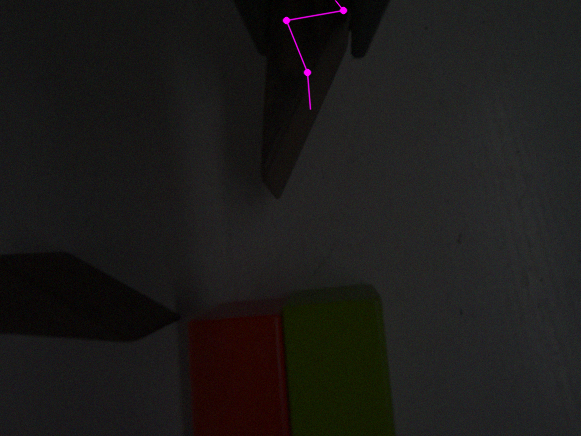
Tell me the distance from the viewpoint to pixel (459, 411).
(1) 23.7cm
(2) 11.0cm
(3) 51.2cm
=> (2)
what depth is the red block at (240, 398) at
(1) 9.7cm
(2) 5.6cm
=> (1)
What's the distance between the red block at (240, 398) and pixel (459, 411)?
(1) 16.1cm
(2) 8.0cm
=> (2)
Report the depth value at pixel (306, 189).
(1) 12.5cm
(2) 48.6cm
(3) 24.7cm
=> (1)
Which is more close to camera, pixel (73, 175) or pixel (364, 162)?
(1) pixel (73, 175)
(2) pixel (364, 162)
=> (2)
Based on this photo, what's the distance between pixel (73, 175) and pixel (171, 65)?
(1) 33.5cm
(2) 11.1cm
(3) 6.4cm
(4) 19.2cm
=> (3)
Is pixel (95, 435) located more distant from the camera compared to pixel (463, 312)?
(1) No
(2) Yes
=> (2)
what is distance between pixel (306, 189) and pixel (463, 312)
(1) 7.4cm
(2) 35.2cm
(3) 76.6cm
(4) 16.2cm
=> (1)
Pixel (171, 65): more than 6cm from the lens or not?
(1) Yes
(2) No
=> (1)
